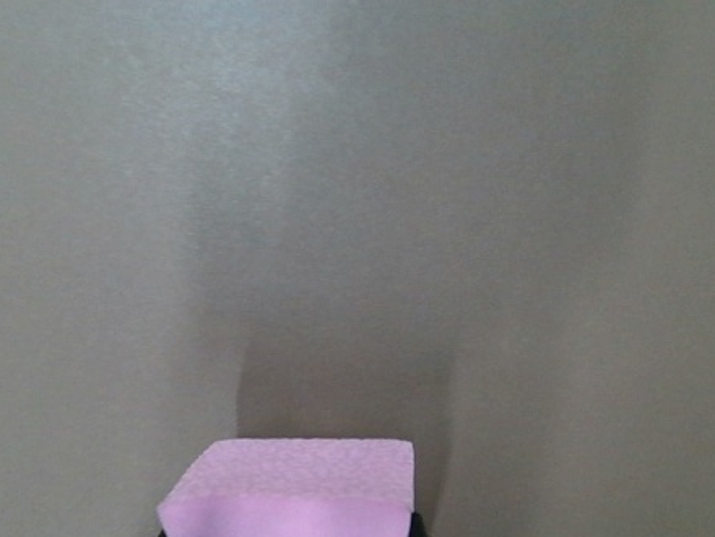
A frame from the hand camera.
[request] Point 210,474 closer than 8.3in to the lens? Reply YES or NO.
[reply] YES
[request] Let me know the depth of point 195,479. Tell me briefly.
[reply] Close to 5.8in.
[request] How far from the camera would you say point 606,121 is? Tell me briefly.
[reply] About 8.6in from the camera.
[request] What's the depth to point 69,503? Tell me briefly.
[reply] Somewhere near 7.9in.
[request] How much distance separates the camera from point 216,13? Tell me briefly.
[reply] Approximately 8.1in.
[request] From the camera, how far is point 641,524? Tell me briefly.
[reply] Point 641,524 sits about 8.7in away.
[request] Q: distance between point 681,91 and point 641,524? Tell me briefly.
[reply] About 6.0in, straight-line.
